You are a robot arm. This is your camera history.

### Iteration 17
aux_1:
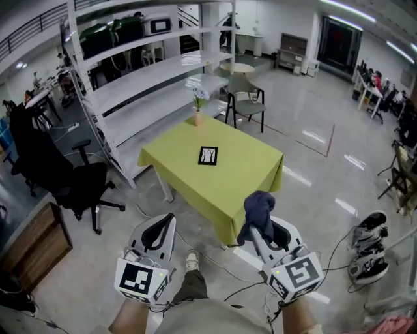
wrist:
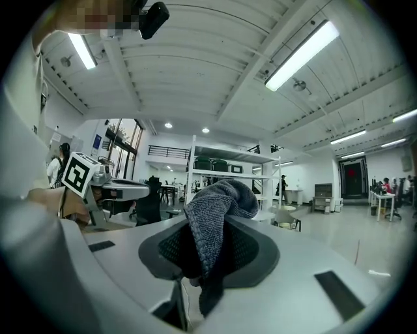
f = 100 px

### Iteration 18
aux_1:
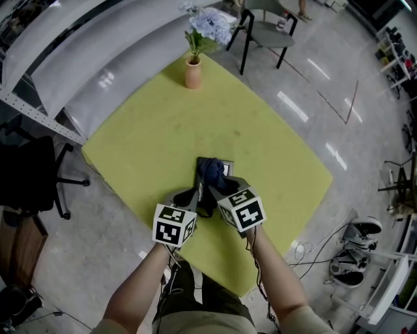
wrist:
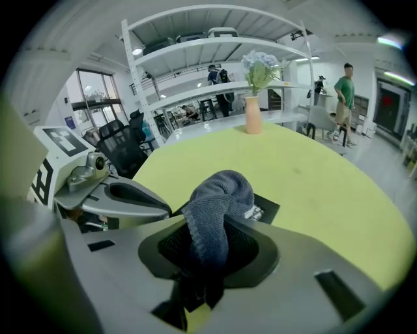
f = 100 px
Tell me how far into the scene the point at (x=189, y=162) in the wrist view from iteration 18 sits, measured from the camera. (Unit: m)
0.29 m
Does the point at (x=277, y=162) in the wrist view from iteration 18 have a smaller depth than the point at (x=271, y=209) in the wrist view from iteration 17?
yes
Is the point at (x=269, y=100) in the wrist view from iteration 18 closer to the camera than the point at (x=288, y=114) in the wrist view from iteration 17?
no
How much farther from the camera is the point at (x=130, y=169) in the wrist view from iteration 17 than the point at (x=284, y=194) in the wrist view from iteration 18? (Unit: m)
5.22 m
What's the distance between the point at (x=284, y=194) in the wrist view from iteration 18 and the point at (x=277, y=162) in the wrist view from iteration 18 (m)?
0.09 m
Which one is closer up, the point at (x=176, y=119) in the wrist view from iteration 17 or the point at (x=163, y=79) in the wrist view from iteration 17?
the point at (x=163, y=79) in the wrist view from iteration 17
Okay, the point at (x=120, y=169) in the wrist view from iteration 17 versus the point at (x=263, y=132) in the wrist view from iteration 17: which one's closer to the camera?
the point at (x=263, y=132) in the wrist view from iteration 17
